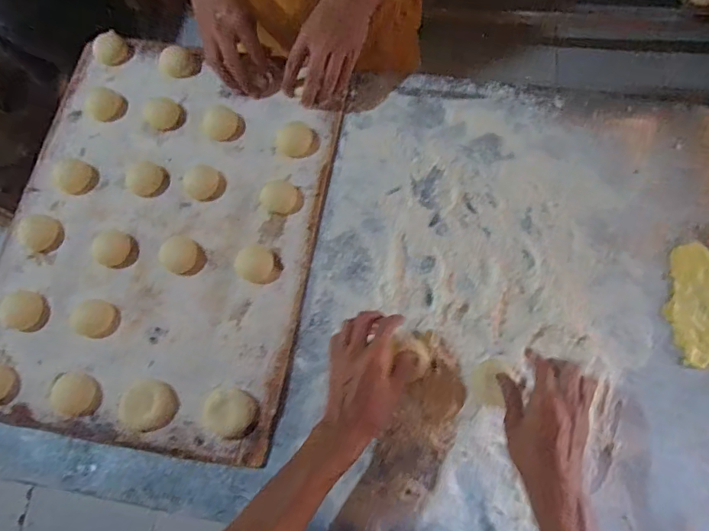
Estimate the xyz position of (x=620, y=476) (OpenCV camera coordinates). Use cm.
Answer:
(29.4, 23.3, 48.4)

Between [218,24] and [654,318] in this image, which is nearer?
[654,318]

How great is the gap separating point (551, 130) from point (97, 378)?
2.231ft

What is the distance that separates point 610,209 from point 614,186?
36 millimetres

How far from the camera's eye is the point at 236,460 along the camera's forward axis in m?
0.521

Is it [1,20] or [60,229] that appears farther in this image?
[1,20]

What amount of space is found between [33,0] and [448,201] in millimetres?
1031

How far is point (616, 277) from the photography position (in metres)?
0.551

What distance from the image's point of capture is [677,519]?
18.33 inches

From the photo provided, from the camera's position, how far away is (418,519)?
0.485 m

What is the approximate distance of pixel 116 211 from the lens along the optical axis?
0.613 m

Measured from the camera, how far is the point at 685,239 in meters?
0.557

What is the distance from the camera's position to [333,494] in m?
0.504

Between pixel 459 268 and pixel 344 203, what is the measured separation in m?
0.176

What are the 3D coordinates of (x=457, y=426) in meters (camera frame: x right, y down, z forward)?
(0.120, 0.187, 0.516)

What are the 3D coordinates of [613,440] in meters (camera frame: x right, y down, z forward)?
(0.294, 0.199, 0.498)

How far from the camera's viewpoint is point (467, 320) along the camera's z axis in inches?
21.57

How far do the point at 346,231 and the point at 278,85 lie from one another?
252mm

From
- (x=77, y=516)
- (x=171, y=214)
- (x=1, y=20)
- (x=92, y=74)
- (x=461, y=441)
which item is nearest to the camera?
(x=461, y=441)

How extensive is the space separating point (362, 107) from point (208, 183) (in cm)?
24.3

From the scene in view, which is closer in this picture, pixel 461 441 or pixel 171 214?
pixel 461 441

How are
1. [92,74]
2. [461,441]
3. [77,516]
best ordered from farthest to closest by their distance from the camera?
[77,516] > [92,74] > [461,441]

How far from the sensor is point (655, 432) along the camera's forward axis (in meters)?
0.492
